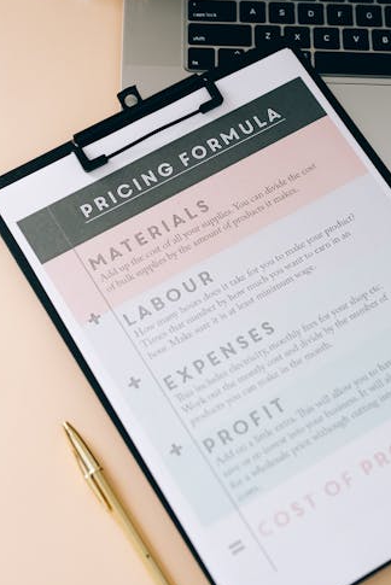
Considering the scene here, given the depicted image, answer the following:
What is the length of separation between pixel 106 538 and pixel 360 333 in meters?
0.24

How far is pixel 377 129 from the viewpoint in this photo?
2.36ft

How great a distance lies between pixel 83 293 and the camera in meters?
0.65

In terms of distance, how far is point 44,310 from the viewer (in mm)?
687

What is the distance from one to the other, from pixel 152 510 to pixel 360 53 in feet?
1.36

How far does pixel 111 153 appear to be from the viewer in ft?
2.24

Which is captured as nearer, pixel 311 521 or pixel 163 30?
pixel 311 521

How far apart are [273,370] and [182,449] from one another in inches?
3.5

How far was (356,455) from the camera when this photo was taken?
0.63 m

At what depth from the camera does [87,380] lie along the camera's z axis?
2.15ft

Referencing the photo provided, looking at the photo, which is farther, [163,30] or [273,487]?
[163,30]

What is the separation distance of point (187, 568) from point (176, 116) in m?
0.35

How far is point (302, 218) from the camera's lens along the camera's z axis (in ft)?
2.24

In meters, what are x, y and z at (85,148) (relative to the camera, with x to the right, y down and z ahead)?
(-0.09, -0.11, 0.68)

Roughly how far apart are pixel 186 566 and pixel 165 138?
33 cm

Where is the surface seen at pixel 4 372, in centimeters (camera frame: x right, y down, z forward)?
(-15, 6, 68)

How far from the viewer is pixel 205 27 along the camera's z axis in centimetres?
74

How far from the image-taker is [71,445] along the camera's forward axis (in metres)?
0.65

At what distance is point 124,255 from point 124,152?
0.09m

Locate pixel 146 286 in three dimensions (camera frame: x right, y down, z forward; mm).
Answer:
(-37, -5, 659)
